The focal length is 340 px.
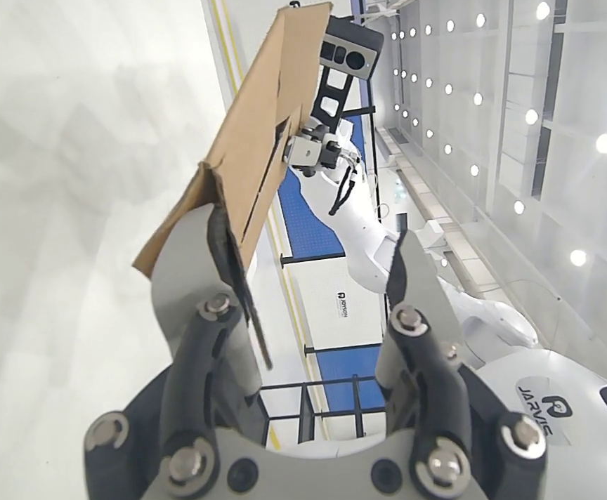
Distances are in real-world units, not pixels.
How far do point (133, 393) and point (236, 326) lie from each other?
30.8 centimetres

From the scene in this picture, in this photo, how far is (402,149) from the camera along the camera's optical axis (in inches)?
274.51

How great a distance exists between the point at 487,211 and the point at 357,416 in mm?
4792

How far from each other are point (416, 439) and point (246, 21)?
3359 mm

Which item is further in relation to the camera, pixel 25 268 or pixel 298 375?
pixel 298 375

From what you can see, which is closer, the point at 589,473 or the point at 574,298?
the point at 589,473

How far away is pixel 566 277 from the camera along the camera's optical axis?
420.1 centimetres

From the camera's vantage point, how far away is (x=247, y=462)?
0.062 m

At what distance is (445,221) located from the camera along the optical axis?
6506mm

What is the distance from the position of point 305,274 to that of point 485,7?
476.6 centimetres

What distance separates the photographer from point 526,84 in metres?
4.250

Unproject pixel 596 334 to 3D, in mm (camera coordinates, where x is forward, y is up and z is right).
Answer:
(3831, -1042, 3581)

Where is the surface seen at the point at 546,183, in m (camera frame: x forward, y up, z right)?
(4.248, 0.886, 3.260)

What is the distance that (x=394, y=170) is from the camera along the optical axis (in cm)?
687.9

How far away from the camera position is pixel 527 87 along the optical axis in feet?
13.976

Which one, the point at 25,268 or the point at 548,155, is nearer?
the point at 25,268

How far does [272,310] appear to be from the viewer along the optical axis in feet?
10.784

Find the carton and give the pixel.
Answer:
(254,130)
